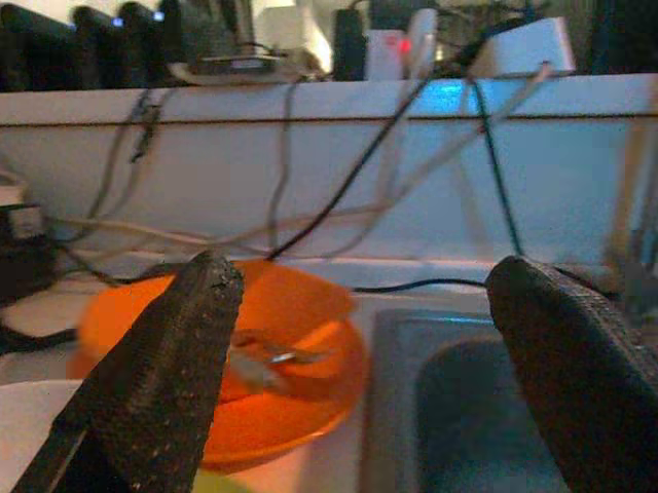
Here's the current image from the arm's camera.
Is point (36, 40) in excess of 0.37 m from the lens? yes
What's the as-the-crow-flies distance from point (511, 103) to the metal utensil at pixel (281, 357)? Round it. 0.31 m
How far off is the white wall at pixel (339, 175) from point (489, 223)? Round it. 0.17 m
